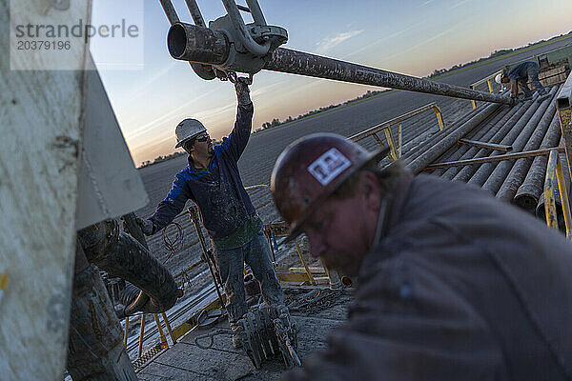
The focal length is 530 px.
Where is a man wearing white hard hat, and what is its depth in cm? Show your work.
Pixel: (222, 208)
Edge pixels: (197, 120), (239, 345)
Apparent span = √((239 - 197)² + (345 - 120)²) = 229 px
Physical span ≈ 167.4 cm
Depth = focal length · physical span / apparent span = 530 · 167.4 / 229 = 387.4 cm
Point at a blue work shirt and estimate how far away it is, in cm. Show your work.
Pixel: (214, 186)
Edge pixels: (156, 230), (253, 107)
Apparent span = √((253 - 156)² + (230 - 107)²) = 157 px
Physical span ≈ 113.9 cm
Depth = focal length · physical span / apparent span = 530 · 113.9 / 157 = 384.5 cm
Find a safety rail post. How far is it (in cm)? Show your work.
Pixel: (204, 248)
Edge pixels: (192, 206), (222, 306)
Apparent span = √((222 - 192)² + (306 - 206)²) = 104 px
Physical span ≈ 90.6 cm
Depth = focal length · physical span / apparent span = 530 · 90.6 / 104 = 461.7 cm
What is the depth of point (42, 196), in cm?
157.7
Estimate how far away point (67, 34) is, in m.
1.632
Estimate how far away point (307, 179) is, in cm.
185.6
